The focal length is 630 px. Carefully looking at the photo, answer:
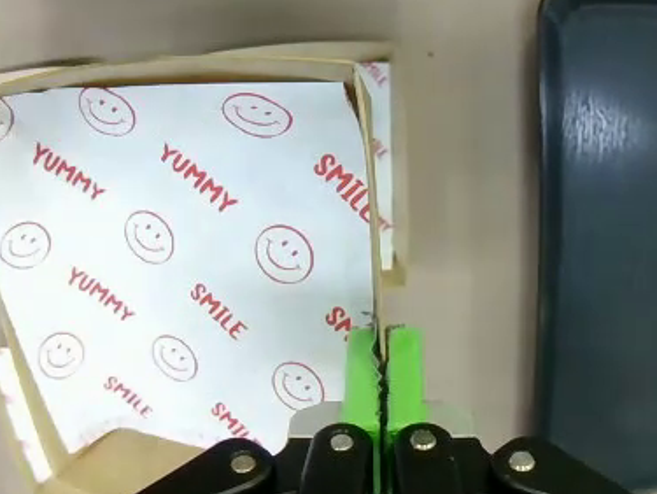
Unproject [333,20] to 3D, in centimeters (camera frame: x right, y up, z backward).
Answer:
(0.2, 13.5, -36.3)

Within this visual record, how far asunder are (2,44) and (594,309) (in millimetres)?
444

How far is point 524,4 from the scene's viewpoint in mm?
345

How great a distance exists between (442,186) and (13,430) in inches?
16.04

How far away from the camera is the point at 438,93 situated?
0.368 meters

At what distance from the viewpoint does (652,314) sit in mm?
385

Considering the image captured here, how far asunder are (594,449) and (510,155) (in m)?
0.226

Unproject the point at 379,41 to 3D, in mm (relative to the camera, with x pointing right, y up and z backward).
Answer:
(29, 122, -363)

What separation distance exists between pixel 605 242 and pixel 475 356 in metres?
0.114

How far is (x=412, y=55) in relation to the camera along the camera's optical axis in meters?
0.363

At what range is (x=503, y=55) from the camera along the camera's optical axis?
35.6 cm

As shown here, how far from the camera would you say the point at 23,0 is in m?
0.383

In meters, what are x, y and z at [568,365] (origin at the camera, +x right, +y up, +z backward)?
(0.160, -0.082, -0.403)

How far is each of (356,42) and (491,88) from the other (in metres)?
0.085

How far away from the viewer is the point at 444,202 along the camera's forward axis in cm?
38.7

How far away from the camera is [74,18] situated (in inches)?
15.06

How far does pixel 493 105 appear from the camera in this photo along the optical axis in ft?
1.200

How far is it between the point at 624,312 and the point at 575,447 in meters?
0.109
